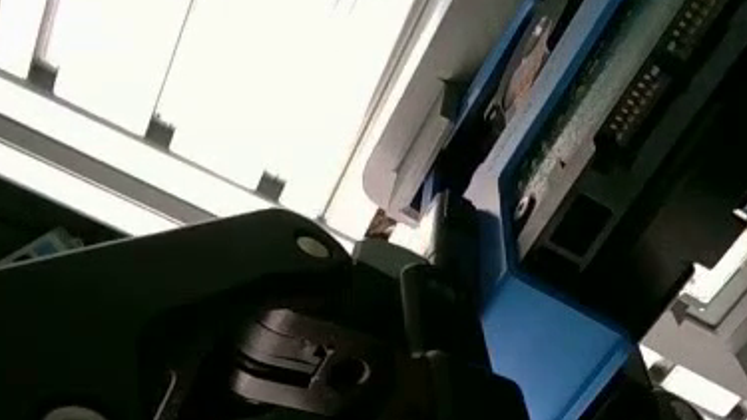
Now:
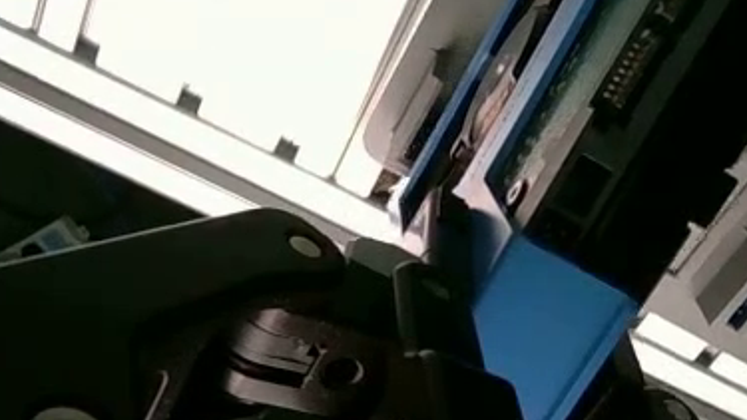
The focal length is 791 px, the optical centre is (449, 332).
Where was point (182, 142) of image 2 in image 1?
[154, 179]
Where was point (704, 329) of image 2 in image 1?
[744, 389]
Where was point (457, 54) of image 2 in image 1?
[463, 86]
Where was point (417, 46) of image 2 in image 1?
[422, 77]
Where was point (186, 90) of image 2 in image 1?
[156, 120]
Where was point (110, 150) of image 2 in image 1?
[73, 188]
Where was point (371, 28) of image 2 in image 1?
[367, 52]
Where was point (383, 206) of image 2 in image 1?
hidden
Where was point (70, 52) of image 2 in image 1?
[24, 79]
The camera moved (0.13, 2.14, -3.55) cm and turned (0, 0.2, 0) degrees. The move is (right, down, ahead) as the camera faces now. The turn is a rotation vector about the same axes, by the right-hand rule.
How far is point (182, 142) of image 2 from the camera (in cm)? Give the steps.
Same point in image 1: (154, 179)
Lens distortion: small
With the camera's turn undone = (154, 179) rotated by (0, -0.2, 0) degrees = (151, 179)
Parallax in y = 179 - 142 = 37 px
Pixels from centre = 179 - 332 = -153 px
Depth = (focal length · move down - pixels from centre · move ahead) / parallax = (791 · 2.14 - (-153) · (-3.55)) / 37 = (1692.74 - 543.15) / 37 = 1149.59 / 37 = 31.1 cm
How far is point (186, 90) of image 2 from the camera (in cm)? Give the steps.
Same point in image 1: (156, 120)
Lens distortion: small
With the camera's turn undone = (156, 120) rotated by (0, -0.2, 0) degrees = (153, 120)
Parallax in x = 153 - 186 = -33 px
Pixels from centre = 153 - 449 = -296 px
Depth = (focal length · move right - pixels from centre · move ahead) / parallax = (791 · 0.13 - (-296) · (-3.55)) / (-33) = (102.83 - 1050.8) / (-33) = -947.97 / (-33) = 28.7 cm
